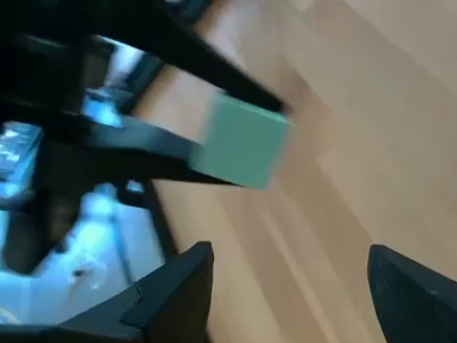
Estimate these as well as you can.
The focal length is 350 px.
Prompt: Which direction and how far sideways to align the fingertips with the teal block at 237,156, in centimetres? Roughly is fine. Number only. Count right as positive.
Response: -2

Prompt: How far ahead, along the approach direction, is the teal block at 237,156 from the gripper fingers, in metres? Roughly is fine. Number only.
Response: 0.06

